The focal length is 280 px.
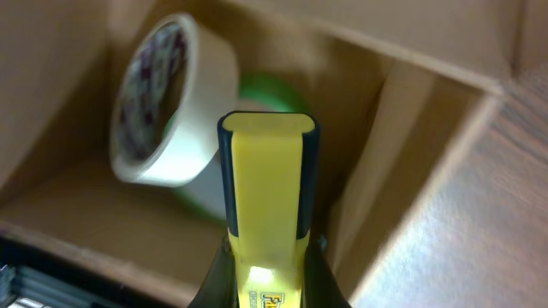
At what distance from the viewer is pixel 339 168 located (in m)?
0.208

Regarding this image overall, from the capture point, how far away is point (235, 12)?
17.3cm

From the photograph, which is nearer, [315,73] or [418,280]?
[315,73]

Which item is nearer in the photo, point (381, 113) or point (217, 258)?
point (217, 258)

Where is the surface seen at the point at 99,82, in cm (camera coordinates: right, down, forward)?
(-12.8, -5.3, 20.4)

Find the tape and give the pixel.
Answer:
(167, 102)

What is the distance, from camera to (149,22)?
0.184 meters

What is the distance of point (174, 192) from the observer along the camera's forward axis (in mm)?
235

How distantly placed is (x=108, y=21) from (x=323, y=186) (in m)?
0.193

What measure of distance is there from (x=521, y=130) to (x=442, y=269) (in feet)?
0.428

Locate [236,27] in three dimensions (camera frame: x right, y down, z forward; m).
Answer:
(-0.022, -0.080, 0.176)

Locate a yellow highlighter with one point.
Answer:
(269,197)

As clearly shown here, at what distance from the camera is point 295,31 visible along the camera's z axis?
0.172m

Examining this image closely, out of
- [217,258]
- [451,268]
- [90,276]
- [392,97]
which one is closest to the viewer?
[217,258]

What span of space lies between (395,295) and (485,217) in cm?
10.9

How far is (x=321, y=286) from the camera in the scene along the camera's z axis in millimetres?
64

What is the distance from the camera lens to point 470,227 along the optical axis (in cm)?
21.6

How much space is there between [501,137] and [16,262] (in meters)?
0.450

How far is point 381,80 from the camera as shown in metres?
0.177
